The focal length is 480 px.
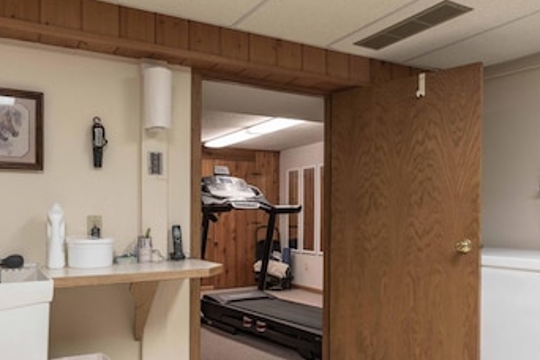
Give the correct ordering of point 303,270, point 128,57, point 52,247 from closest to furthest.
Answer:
1. point 52,247
2. point 128,57
3. point 303,270

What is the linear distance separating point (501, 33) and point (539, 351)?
1818 millimetres

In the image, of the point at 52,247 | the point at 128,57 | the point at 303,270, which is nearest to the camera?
the point at 52,247

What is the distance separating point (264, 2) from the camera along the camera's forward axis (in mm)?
2484

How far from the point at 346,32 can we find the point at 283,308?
304 cm

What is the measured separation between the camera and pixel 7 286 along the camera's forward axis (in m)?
1.71

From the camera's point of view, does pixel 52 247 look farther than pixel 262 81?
No

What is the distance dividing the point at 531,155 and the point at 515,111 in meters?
0.34

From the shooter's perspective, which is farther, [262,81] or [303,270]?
[303,270]

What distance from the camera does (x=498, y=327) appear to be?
2572 mm

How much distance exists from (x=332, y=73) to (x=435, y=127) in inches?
29.7

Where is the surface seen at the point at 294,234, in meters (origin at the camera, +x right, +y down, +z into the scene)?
(0.38, 0.88, 7.55)

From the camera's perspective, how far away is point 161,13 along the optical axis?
2.61m

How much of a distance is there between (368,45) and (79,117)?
1808 millimetres

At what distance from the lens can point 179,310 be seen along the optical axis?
9.13ft

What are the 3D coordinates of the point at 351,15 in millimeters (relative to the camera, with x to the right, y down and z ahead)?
(431, -873, 2629)

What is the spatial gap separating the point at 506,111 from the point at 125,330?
298cm

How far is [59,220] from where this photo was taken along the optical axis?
2267 millimetres

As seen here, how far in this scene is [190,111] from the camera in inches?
114

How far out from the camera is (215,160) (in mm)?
7575

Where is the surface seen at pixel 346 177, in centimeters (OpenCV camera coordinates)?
(53, -1, 336)

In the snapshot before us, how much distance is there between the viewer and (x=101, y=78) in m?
2.64

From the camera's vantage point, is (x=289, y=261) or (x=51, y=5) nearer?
(x=51, y=5)
